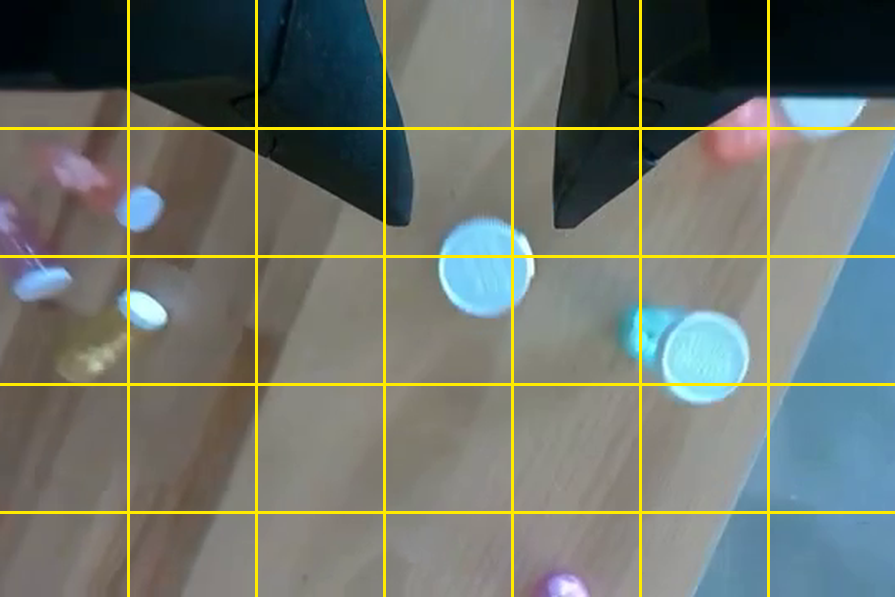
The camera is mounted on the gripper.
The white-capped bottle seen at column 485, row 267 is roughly 2.7 cm across.
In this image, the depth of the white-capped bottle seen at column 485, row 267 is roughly 15.1 cm.
